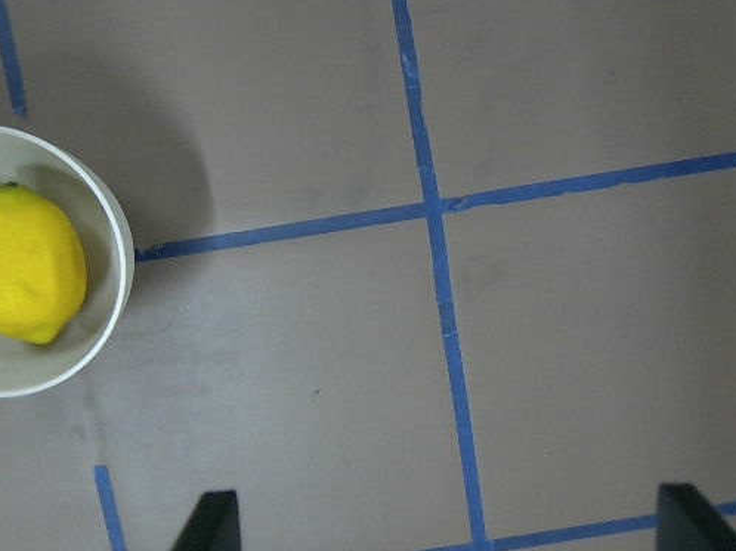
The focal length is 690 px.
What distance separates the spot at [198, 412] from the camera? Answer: 46.9cm
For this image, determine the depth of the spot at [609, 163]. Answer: 43.1cm
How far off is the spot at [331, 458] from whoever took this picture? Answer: 47.2cm
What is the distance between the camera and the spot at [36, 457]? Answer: 47.8cm
